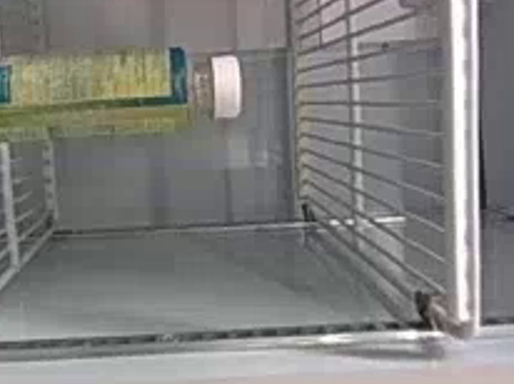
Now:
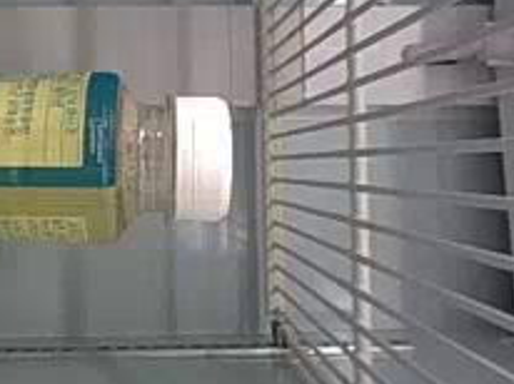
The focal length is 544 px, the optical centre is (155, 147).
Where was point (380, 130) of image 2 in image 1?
[384, 61]
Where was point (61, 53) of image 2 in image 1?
[140, 14]
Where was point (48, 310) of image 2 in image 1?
[141, 206]
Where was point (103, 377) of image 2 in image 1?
[189, 242]
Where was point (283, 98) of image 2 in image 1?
[306, 42]
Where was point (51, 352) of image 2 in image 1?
[149, 231]
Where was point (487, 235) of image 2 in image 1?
hidden
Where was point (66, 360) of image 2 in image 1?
[160, 235]
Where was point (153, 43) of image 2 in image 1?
[208, 6]
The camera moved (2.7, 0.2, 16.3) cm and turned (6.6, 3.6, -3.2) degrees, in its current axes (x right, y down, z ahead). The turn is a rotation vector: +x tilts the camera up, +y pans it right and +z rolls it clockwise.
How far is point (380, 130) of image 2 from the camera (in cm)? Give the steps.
In image 1: (384, 61)
Lens distortion: small
Corrected for the turn = (384, 61) rotated by (-6.6, -3.6, 3.2) degrees = (345, 137)
Shift in x = 345 − 380 = -35 px
Pixels from centre = 345 − 155 = 190 px
Depth = (focal length × move right − pixels from centre × move ahead) / shift = (544 × 2.7 − 190 × 16.3) / (-35) = (1468.8 − 3097) / (-35) = -1628.2 / (-35) = 46.5 cm
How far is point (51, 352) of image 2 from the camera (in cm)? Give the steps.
In image 1: (149, 231)
Lens distortion: small
Corrected for the turn = (149, 231) rotated by (-6.6, -3.6, 3.2) degrees = (108, 296)
Shift in x = 108 − 51 = 57 px
Pixels from centre = 108 − 155 = -47 px
Depth = (focal length × move right − pixels from centre × move ahead) / shift = (544 × 2.7 − (-47) × 16.3) / 57 = (1468.8 − (-766.1)) / 57 = 2234.9 / 57 = 39.2 cm
